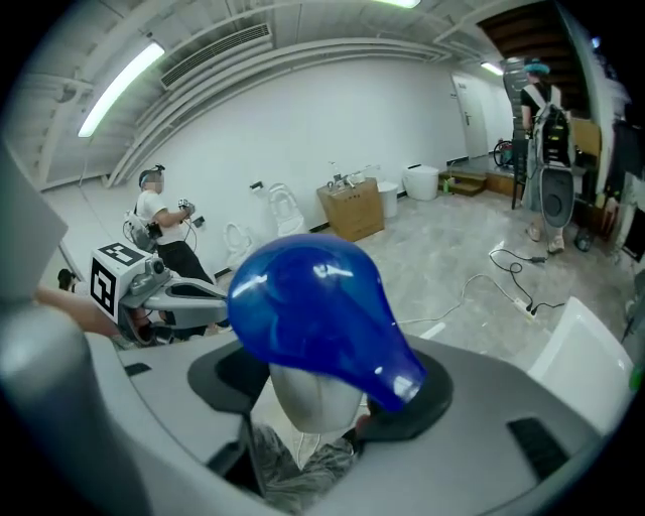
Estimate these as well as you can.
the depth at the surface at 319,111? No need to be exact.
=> roughly 174 cm
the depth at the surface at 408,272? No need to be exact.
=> roughly 115 cm
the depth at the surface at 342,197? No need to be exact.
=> roughly 156 cm
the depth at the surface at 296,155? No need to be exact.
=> roughly 199 cm
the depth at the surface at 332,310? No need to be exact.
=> roughly 7 cm
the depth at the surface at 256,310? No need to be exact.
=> roughly 7 cm
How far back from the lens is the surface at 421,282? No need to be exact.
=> roughly 102 cm
